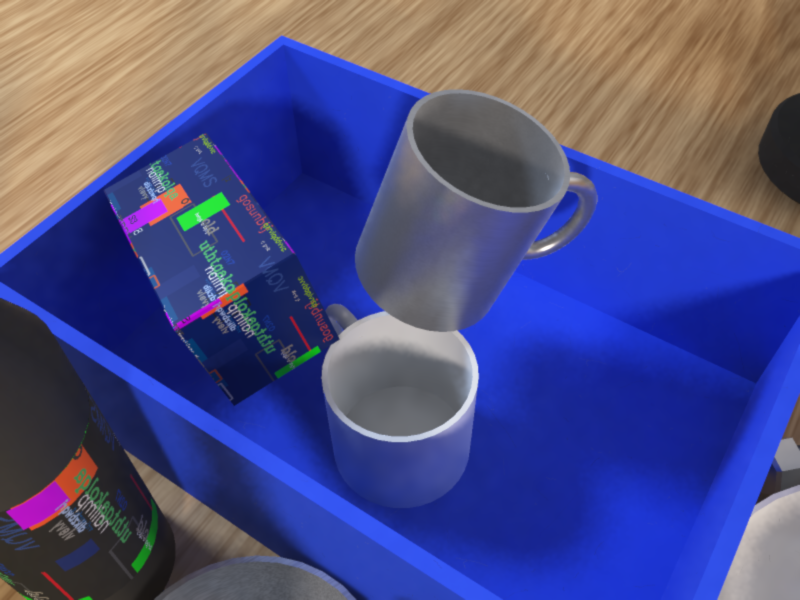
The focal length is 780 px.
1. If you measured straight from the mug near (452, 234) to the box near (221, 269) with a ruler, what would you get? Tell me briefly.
It's about 11 centimeters.
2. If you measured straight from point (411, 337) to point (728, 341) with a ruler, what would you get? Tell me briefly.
It's about 20 centimeters.
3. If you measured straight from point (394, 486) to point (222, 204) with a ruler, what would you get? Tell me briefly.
It's about 18 centimeters.
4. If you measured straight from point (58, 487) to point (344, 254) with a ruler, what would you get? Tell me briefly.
It's about 30 centimeters.
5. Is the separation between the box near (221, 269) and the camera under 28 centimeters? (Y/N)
N
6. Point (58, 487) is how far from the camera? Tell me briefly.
Depth: 31 centimeters.
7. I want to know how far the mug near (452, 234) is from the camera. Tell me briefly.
It's roughly 37 centimeters from the lens.
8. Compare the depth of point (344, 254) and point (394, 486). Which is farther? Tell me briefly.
My answer is point (344, 254).
